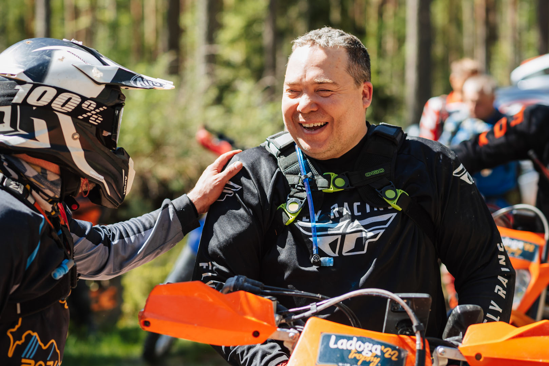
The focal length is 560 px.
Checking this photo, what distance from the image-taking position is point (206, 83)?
35.0 ft

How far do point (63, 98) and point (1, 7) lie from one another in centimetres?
3312

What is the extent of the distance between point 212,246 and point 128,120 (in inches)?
290

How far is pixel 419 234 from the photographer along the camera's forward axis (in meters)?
2.40

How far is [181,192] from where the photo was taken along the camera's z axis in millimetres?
9586

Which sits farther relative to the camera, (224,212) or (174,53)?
(174,53)

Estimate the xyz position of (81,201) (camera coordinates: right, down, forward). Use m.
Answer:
(-1.83, 0.18, 5.26)

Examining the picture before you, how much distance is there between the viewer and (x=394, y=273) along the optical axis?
234 cm

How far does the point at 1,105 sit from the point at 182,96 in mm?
8739

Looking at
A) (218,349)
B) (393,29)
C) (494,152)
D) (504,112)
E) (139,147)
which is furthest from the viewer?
(393,29)

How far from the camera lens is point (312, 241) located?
2348 mm

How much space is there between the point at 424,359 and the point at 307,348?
1.16 feet

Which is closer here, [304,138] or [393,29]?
[304,138]

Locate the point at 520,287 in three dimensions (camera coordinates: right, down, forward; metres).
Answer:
(1.58, 0.68, 3.57)

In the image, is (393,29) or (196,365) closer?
(196,365)

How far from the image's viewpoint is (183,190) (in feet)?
31.3

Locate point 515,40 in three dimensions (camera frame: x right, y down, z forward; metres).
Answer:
(13.43, -7.95, 30.88)

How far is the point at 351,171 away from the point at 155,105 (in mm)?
7844

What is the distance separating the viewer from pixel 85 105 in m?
2.09

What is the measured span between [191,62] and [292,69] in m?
15.2

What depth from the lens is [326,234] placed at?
235 centimetres

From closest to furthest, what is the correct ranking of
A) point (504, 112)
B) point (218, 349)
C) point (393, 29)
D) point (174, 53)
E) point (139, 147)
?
point (218, 349) → point (504, 112) → point (139, 147) → point (174, 53) → point (393, 29)

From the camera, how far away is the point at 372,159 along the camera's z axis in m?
2.50
